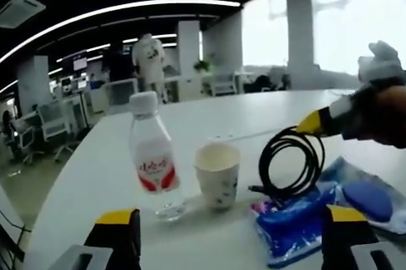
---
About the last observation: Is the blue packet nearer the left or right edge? Right
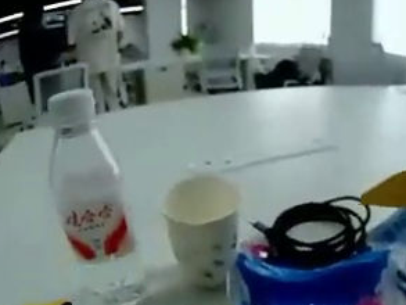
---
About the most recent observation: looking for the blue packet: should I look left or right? Right
